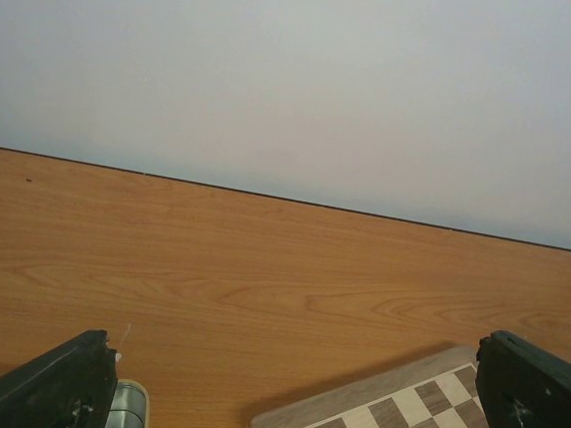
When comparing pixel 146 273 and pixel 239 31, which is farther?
pixel 239 31

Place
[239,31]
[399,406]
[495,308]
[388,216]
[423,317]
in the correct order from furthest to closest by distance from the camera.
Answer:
[388,216]
[495,308]
[423,317]
[239,31]
[399,406]

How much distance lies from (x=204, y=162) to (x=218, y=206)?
0.078 m

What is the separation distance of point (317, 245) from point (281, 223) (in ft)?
0.205

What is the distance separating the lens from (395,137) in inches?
23.22

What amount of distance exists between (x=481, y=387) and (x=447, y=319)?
1.530 ft

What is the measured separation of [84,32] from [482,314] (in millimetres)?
632

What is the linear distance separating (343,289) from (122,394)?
29.1cm

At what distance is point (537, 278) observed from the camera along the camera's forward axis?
0.653 meters

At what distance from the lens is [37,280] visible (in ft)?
1.270

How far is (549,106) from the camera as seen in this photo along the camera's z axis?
578 mm

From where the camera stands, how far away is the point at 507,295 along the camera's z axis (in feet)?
1.940

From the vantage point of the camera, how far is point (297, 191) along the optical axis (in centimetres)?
63.8

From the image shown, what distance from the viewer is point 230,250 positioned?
49.5 cm

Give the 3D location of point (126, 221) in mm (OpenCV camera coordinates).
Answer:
(-196, 10, 482)

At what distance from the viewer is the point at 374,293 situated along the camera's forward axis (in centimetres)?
51.1

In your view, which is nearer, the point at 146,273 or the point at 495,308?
the point at 146,273

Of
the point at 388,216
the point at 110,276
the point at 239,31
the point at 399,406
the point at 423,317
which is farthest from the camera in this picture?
the point at 388,216

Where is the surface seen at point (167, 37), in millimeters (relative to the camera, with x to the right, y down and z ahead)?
(-143, -214, 471)

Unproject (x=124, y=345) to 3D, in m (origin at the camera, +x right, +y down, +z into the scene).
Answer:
(-0.150, 0.122, 0.363)

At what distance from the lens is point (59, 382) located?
74mm

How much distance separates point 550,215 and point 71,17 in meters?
0.837

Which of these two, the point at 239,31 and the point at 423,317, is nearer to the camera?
the point at 239,31
